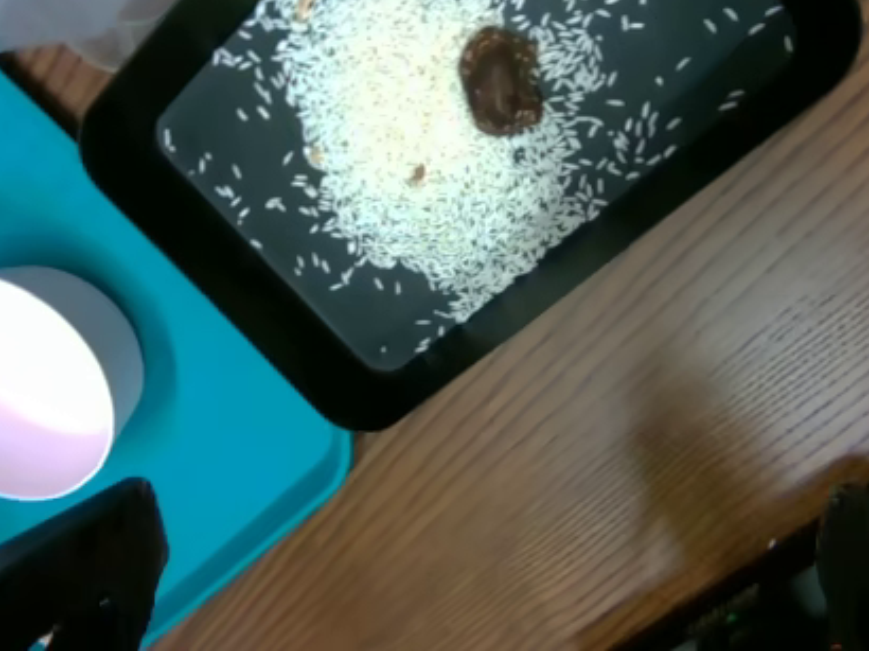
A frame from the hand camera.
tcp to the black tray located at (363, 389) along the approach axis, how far 21.2 cm
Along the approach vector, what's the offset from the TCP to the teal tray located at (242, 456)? 22.8 cm
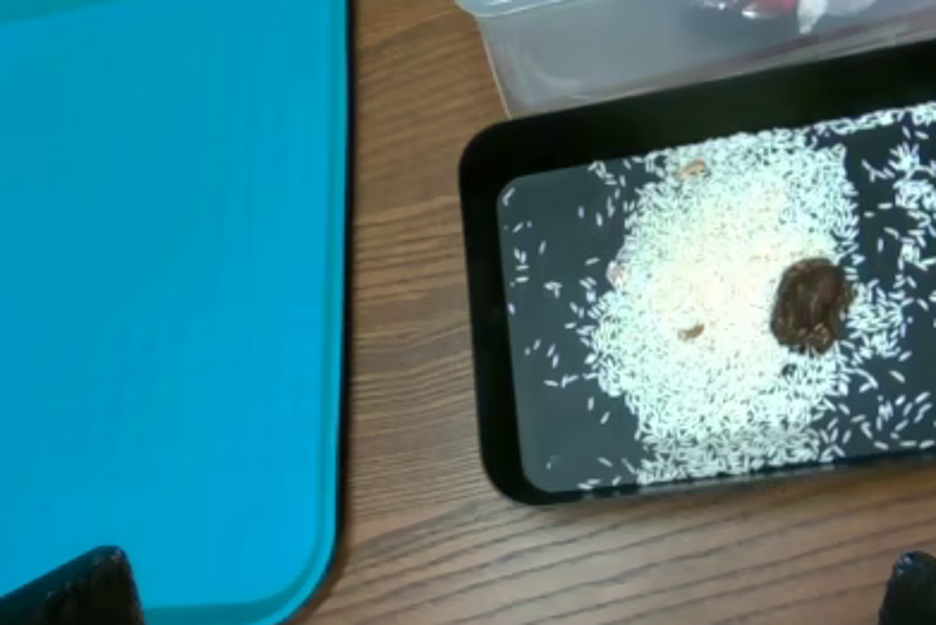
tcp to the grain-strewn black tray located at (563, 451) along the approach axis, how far 23.5 cm
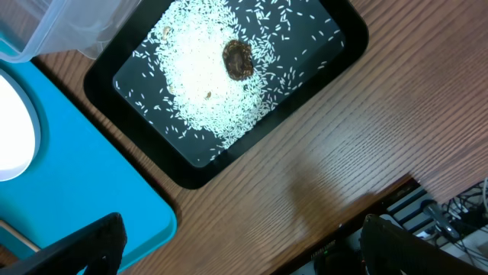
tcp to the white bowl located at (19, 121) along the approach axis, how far 24.6 cm
